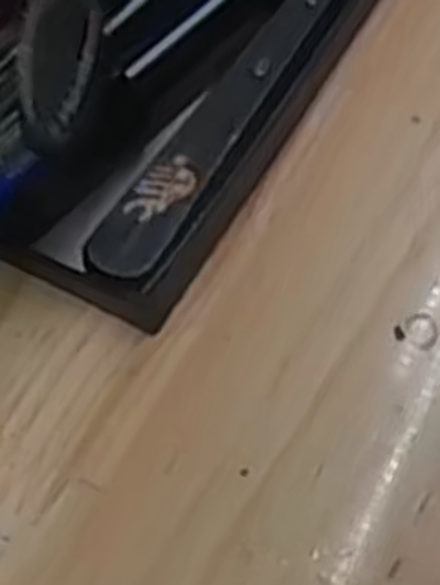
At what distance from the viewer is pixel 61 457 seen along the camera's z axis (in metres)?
0.18

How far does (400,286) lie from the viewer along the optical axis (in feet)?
0.63

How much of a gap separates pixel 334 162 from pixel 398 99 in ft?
0.07

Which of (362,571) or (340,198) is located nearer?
(362,571)

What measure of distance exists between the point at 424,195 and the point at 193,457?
69 millimetres

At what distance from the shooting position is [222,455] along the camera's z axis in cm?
18.1

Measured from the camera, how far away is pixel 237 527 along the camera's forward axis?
17.5cm

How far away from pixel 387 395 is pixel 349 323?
0.02 m

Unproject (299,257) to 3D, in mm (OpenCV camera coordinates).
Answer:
(16, -7, 197)

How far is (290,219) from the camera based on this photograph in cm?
20.1

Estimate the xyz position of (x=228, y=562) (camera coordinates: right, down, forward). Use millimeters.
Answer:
(2, 46, 172)

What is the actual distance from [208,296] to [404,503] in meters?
0.05

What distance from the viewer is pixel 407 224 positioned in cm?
19.7

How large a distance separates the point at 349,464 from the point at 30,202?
7.9cm

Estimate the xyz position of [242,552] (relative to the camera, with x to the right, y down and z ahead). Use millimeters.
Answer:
(4, 44, 173)

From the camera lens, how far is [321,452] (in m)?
0.18

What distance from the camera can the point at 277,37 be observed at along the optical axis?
0.673ft

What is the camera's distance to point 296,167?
20.6 centimetres
